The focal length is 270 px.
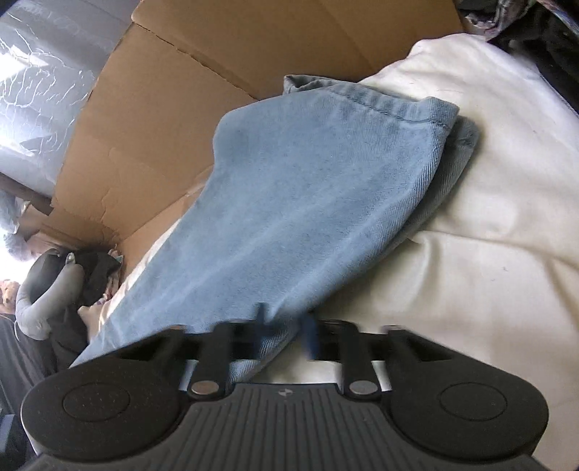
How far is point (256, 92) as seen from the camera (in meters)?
0.250

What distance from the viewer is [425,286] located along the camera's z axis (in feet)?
0.441

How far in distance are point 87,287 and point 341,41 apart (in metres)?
0.768

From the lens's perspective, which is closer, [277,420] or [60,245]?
[277,420]

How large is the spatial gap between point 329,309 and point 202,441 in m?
0.134

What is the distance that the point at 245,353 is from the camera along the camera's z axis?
9.3 centimetres

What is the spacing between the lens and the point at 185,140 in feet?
1.038

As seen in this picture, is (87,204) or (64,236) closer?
(87,204)

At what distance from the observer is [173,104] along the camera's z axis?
10.34 inches

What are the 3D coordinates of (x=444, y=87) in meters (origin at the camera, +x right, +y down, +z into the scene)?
(0.114, -0.118, 0.149)

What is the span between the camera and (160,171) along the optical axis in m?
0.373

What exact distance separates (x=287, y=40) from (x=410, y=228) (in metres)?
0.200

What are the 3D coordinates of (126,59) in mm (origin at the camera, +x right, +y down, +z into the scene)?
(-178, -204, 196)

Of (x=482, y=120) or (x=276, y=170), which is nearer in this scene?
(x=482, y=120)

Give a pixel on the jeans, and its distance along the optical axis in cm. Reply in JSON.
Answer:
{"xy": [308, 203], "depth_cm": 20.0}

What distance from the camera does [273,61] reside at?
0.708ft

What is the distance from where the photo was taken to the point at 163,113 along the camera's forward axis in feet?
0.895

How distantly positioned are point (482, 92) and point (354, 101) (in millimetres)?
100
